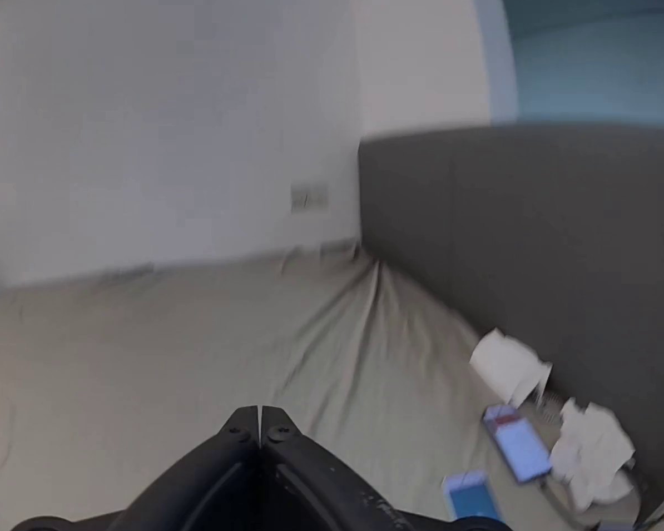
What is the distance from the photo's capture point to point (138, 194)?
1.226 meters

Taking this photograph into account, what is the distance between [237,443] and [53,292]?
1.571 meters

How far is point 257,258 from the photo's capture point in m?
1.425

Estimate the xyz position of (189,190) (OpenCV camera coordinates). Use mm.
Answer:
(-631, -347, 1296)

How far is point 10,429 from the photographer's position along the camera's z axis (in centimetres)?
35.4

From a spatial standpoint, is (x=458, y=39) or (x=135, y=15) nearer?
(x=458, y=39)

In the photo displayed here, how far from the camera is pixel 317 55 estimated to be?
1.264 metres

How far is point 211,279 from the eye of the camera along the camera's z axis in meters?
1.184

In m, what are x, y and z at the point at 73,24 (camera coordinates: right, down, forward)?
(-1.147, -1.204, 0.844)

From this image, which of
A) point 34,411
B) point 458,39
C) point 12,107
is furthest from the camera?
point 12,107

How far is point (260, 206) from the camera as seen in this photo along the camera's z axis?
4.637 feet

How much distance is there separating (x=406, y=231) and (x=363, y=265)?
27.4cm

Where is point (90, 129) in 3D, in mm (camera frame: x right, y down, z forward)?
(-1070, -651, 1059)

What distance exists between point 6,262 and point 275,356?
1.652 metres

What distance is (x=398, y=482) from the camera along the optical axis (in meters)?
0.403

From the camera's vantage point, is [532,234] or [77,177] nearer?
[532,234]

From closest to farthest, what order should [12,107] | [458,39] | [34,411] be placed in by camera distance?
[34,411] → [458,39] → [12,107]

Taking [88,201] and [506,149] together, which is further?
[88,201]

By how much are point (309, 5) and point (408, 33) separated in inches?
23.86

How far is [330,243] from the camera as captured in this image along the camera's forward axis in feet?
5.132

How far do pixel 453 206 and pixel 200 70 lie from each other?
3.862 feet

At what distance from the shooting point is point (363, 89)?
1.355 meters

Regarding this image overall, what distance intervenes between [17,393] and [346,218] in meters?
1.475
